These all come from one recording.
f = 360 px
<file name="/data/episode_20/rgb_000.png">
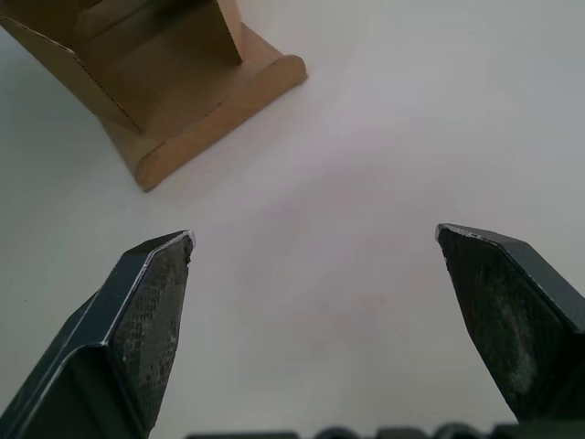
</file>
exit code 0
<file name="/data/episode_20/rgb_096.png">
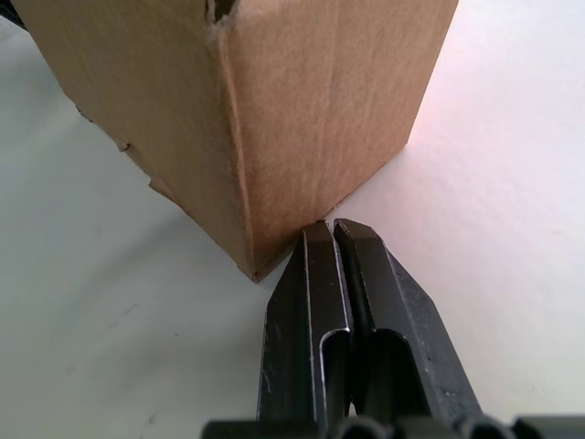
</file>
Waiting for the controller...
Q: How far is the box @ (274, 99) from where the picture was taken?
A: 56mm
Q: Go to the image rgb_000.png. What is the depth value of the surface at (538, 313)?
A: 63mm
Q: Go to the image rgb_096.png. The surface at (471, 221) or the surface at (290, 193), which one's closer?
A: the surface at (290, 193)
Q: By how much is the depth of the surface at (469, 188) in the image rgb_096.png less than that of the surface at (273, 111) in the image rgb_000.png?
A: 89mm
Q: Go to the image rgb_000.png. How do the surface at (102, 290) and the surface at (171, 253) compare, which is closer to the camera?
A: the surface at (102, 290)
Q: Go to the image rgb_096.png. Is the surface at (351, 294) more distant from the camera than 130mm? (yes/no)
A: no
